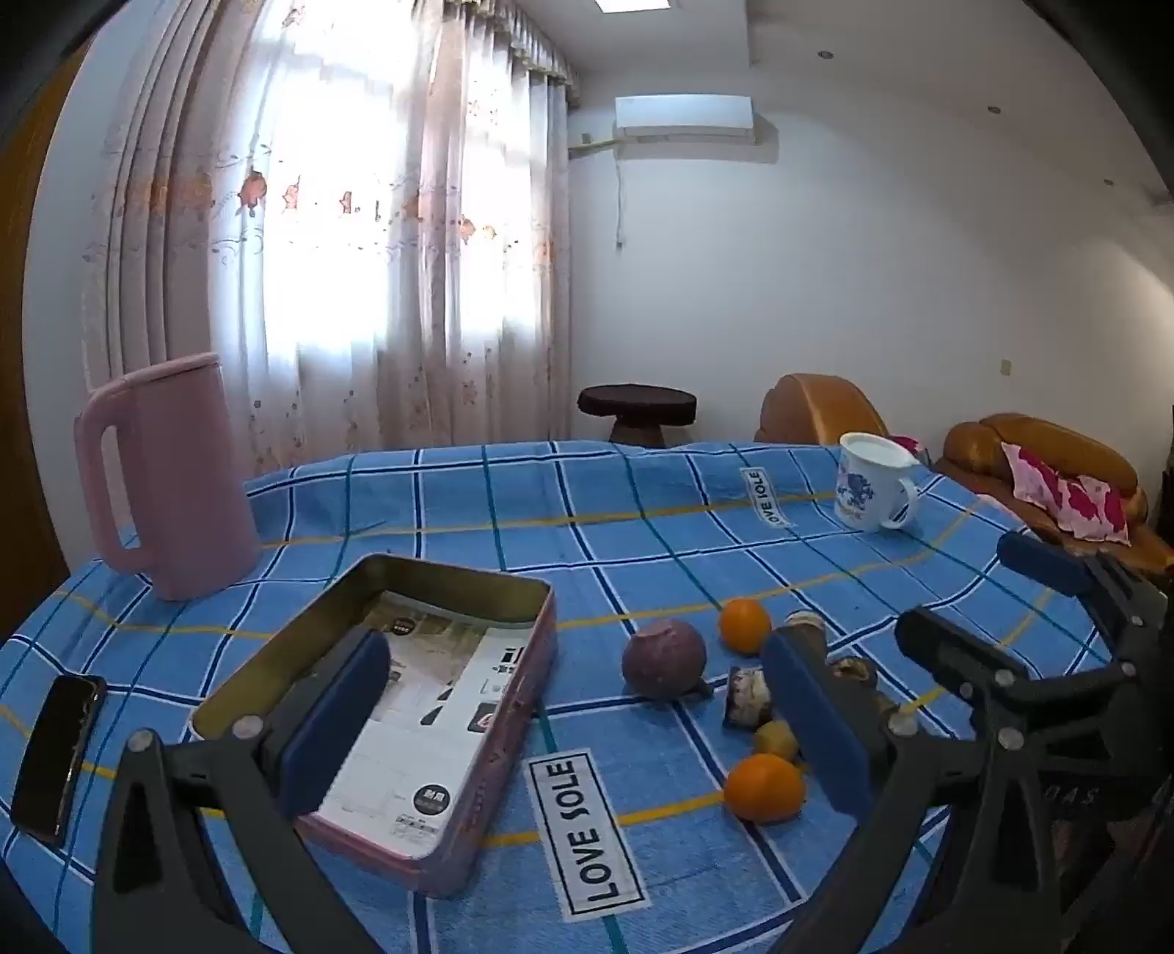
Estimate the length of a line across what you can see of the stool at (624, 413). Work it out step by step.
True size ~ 57.3 cm
Edge pixels: (578, 407), (692, 422)
Size in pixels = sqrt((692 - 578)**2 + (422 - 407)**2) = 115 px
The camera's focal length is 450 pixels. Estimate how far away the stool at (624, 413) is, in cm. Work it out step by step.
Distance = focal length * true size / size in pixels = 450 * 57.3 / 115 = 224.2 cm
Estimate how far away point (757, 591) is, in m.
0.35
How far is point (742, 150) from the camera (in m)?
1.86
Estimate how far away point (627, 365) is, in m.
2.57
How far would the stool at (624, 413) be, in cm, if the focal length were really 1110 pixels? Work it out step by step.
Distance = focal length * true size / size in pixels = 1110 * 57.3 / 115 = 553.1 cm
